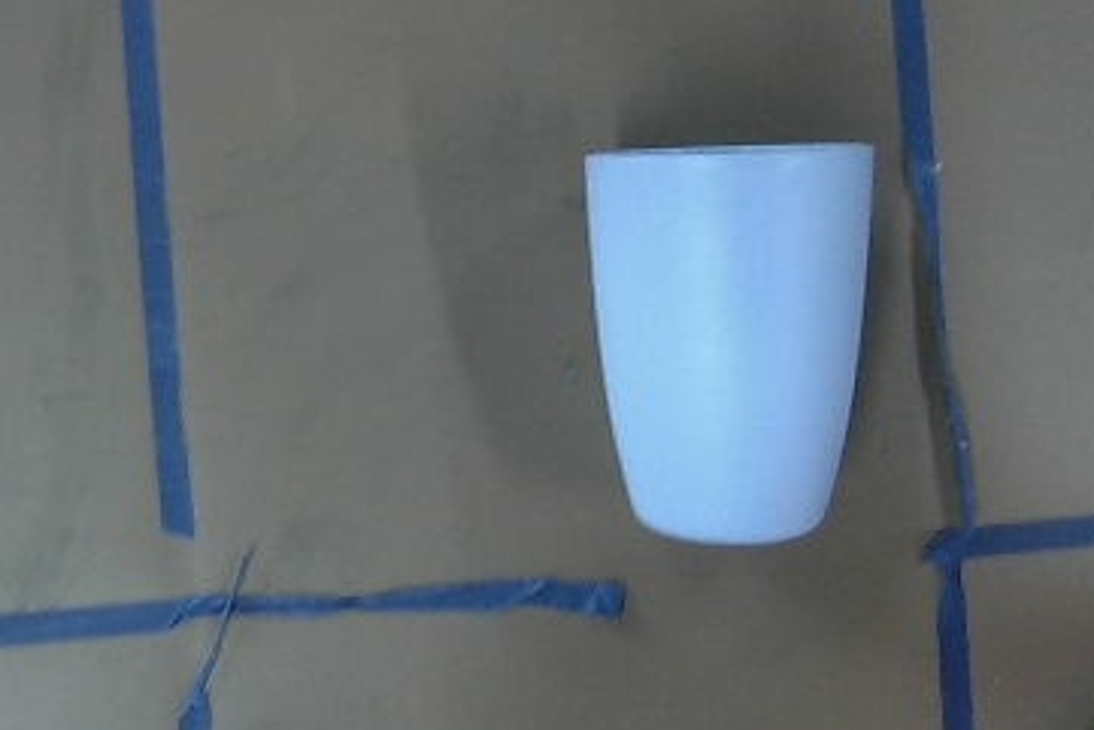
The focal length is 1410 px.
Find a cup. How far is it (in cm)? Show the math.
Pixel: (731, 252)
Edges: (728, 146), (743, 543)
Size in the image = sqrt((743 - 728)^2 + (543 - 146)^2) = 397 px
Actual size: about 10.7 cm
Depth = focal length * actual size / size in the image = 1410 * 10.7 / 397 = 38.0 cm
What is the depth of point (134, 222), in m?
0.429
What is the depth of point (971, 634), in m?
0.439
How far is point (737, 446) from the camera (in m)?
0.374
